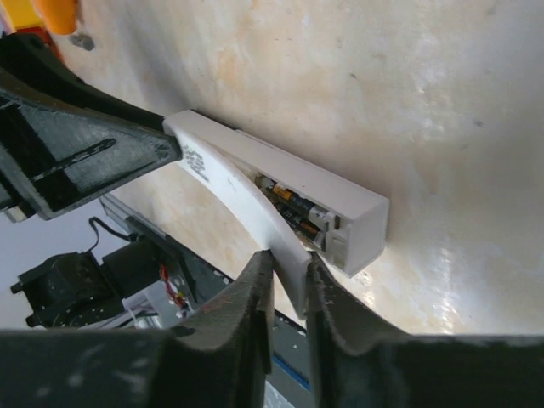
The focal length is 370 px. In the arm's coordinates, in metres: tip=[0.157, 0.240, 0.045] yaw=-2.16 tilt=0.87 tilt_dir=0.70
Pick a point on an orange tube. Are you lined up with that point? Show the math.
Orange tube: pixel (59, 17)
Where the gripper would land if it went straight down: (348, 220)
Gap right in the image ≈ -0.307 m
Gap up in the image ≈ 0.045 m
Image right, in the arm's axes = (cos(yaw), sin(yaw)) = (cos(-2.16), sin(-2.16)) = (-0.556, -0.831)
Image up, in the arm's axes = (-sin(yaw), cos(yaw)) = (0.831, -0.556)
Move = gap right × image right + gap up × image up = -0.307 × (-0.556, -0.831) + 0.045 × (0.831, -0.556) = (0.208, 0.230) m
Goal = tip + move = (0.157, 0.240) + (0.208, 0.230) = (0.365, 0.470) m
Length of the move = √(0.208² + 0.230²) = 0.310 m
Lined up (within 0.02 m)? 0.310 ≥ 0.02, so no
